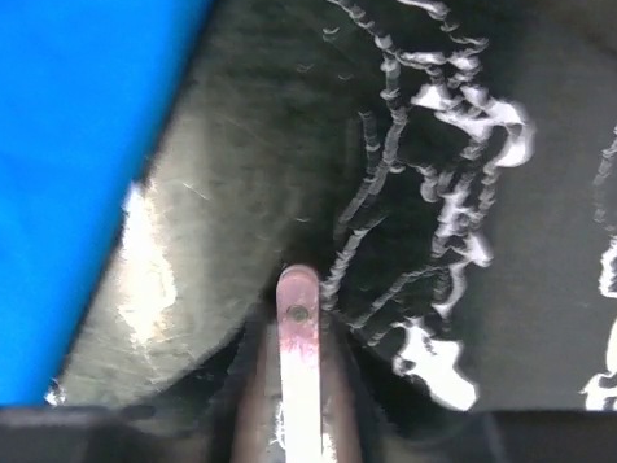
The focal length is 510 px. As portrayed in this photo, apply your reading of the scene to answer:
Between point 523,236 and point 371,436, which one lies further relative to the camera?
point 523,236

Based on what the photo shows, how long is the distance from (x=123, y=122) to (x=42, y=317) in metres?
0.068

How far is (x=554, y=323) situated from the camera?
0.475 feet

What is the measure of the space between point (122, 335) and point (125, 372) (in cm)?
1.5

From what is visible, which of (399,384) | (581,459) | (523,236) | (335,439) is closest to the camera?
(581,459)

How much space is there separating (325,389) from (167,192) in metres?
0.077

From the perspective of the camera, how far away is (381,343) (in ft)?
0.370

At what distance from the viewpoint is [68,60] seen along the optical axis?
12.2 cm

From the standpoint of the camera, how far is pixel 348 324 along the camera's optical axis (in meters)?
0.150

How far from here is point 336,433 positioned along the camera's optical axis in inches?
6.42

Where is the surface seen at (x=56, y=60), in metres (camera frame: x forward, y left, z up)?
(0.122, 0.061, 0.041)

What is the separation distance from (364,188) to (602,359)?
8.8 centimetres

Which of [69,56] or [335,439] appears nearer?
[69,56]

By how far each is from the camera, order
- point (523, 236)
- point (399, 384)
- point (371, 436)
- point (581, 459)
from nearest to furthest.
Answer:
point (581, 459) → point (399, 384) → point (371, 436) → point (523, 236)

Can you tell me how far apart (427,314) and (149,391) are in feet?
0.286

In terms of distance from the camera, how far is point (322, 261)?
0.470 feet

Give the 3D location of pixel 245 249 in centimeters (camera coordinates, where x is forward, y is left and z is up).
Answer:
(14.4, 1.8, -0.5)

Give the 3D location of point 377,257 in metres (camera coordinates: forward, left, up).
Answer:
(0.142, -0.019, -0.007)

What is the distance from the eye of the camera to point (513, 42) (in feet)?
0.390

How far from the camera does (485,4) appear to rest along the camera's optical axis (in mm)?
116

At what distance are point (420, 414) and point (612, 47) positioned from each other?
0.097 metres

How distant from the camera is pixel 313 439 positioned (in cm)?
16.1
